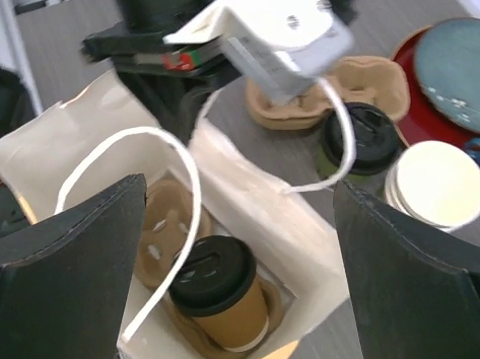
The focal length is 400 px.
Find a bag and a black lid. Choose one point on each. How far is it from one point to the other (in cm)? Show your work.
Bag: pixel (289, 238), depth ≈ 29.0 cm
Black lid: pixel (215, 277), depth ≈ 35.8 cm
Gap across the image ≈ 7.8 cm
Depth gap = 35.8 - 29.0 = 6.8 cm
Distance = √(gap across the image² + depth gap²) = √(7.8² + 6.8²) = 10.3 cm
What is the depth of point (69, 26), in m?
0.626
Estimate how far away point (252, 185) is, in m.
0.280
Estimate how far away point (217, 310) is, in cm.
34.9
